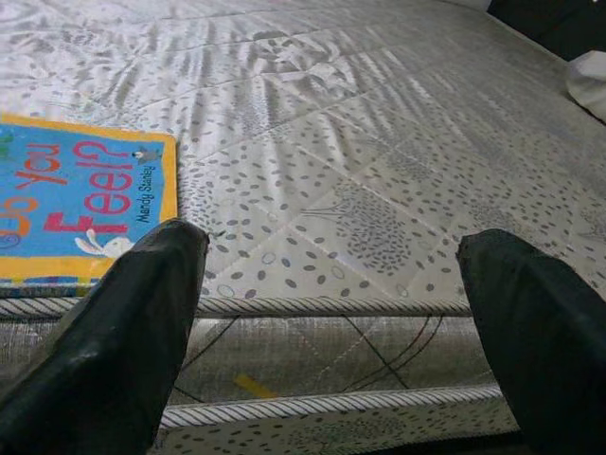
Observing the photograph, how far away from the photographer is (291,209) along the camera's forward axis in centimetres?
31.5

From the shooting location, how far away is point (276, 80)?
501mm

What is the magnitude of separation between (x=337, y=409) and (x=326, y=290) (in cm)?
8.6

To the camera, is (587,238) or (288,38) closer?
(587,238)

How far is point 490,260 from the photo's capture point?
0.287 feet

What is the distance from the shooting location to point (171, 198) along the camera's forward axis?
0.935 ft

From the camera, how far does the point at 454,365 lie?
0.281 meters

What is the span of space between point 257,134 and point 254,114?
0.040 m

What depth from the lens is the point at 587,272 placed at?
363 mm

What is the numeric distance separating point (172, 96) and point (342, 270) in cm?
26.6

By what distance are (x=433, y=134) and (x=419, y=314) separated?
304mm

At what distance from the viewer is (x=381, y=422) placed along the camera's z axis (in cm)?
29.9

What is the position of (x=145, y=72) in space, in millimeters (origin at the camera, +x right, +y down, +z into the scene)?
(-179, -167, 426)

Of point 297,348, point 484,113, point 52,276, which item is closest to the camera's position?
point 52,276

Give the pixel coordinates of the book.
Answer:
(77,209)

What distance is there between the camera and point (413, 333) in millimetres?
266

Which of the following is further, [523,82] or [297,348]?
[523,82]

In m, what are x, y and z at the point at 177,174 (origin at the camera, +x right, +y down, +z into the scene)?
(-0.105, -0.039, 0.313)
